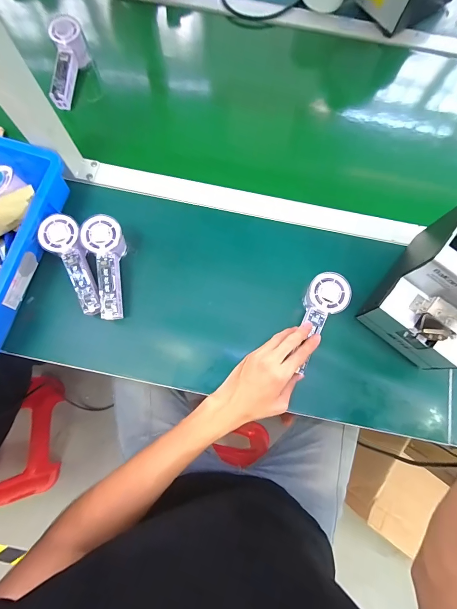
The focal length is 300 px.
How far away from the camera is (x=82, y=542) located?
1.090ft

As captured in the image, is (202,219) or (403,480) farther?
(403,480)

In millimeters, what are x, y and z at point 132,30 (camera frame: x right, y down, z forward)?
(-237, -681, 754)

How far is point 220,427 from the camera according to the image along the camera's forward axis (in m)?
0.394

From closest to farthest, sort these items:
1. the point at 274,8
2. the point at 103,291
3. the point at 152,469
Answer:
the point at 152,469
the point at 103,291
the point at 274,8

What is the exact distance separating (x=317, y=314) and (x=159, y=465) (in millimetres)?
289

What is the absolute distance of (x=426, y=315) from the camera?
38.3cm

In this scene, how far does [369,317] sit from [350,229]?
0.623 feet

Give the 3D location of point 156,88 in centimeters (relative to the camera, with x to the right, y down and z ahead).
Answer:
(-20.4, -61.6, 86.8)

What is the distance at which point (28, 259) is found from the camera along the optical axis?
0.447 metres

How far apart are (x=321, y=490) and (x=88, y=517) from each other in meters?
0.408

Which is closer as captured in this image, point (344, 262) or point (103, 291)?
point (103, 291)

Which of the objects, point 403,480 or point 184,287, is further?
point 403,480

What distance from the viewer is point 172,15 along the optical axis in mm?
754

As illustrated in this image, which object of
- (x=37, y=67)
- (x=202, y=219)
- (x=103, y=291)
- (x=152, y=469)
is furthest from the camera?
(x=37, y=67)

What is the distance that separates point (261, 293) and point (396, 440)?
591mm

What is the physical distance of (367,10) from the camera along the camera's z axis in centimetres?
64.9

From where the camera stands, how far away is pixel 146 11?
72.9 cm

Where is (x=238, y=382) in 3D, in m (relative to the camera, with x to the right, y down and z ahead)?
(0.014, 0.104, 0.403)

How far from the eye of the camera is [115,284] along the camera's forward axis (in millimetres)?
450

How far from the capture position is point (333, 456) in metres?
0.590

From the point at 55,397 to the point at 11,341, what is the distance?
727mm

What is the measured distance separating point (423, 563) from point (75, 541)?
371mm
